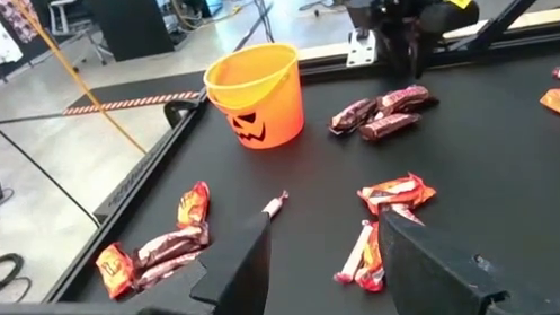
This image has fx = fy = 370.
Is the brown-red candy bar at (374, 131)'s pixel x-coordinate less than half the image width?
no
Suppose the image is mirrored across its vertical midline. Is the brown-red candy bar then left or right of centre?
left
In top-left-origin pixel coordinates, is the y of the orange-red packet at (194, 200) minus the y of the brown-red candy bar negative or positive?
positive
